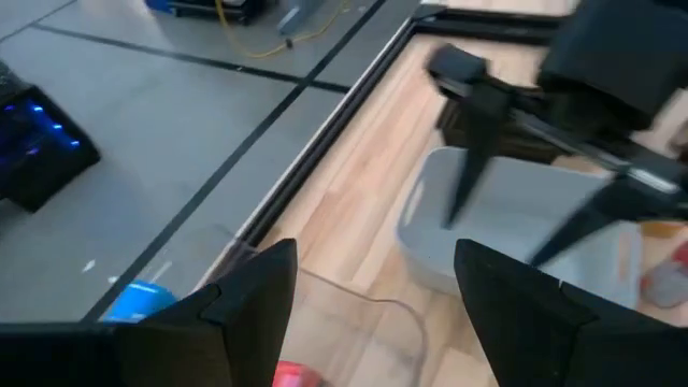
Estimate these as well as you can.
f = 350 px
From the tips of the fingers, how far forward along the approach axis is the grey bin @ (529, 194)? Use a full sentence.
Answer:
The fingertips would come level with the grey bin @ (529, 194) after a forward move of 26.1 cm.
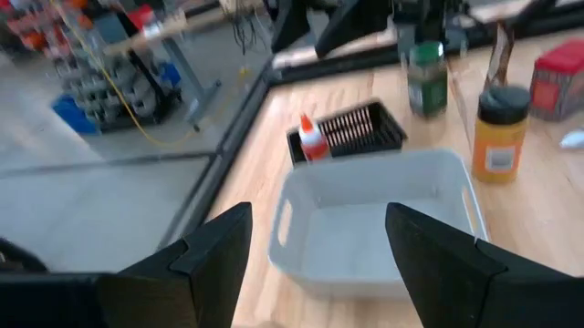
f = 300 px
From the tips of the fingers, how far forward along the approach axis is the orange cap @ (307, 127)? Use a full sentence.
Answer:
The fingertips would come level with the orange cap @ (307, 127) after a forward move of 27.9 cm.
